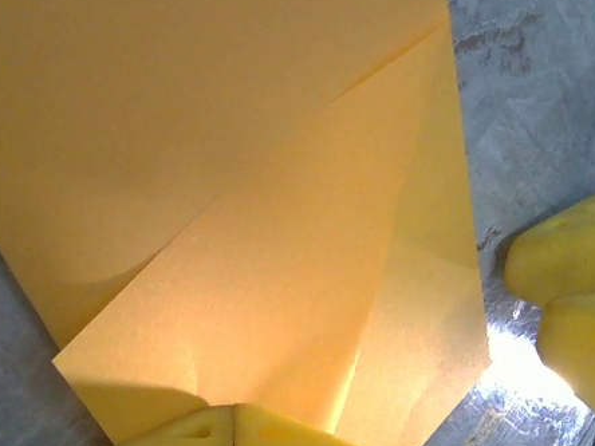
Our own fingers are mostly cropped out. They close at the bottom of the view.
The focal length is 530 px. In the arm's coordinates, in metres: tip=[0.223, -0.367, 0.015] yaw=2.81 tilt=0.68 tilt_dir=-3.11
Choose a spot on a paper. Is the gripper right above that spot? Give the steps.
Paper: at (98, 68)
Spot straight below the gripper: (224, 431)
Gap right in the image ≈ -0.021 m
Gap up in the image ≈ 0.061 m
Image right, in the arm's axes = (cos(yaw), sin(yaw)) = (cos(2.81), sin(2.81)) = (-0.946, 0.326)
Image up, in the arm's axes = (-sin(yaw), cos(yaw)) = (-0.326, -0.946)
Move = gap right × image right + gap up × image up = -0.021 × (-0.946, 0.326) + 0.061 × (-0.326, -0.946) = (0.000, -0.065) m
New position = tip + move = (0.223, -0.367) + (0.000, -0.065) = (0.223, -0.432) m
Distance to move = √(0.000² + (-0.065)²) = 0.065 m
Lined up (within 0.02 m)? 0.065 ≥ 0.02, so no
